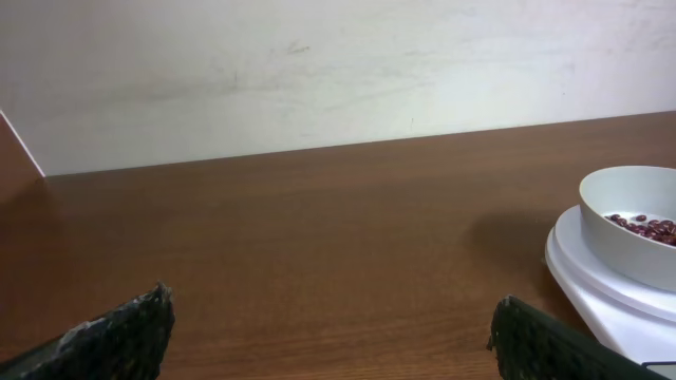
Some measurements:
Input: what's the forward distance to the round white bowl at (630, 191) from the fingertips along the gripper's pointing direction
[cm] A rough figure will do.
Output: Approximately 20cm.
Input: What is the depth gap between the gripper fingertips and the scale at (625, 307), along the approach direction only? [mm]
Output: About 115mm along the axis.
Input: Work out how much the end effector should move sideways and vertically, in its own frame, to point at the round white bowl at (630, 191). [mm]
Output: Move the gripper 262mm to the right and 62mm down.
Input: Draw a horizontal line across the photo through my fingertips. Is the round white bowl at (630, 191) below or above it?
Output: In the photo, the round white bowl at (630, 191) is above the fingertips.
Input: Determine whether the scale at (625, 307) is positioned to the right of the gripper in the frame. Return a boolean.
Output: True
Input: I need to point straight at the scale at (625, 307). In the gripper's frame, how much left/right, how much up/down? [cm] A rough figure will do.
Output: The sideways and vertical offset from the gripper's axis to the scale at (625, 307) is 21cm to the right and 11cm down.
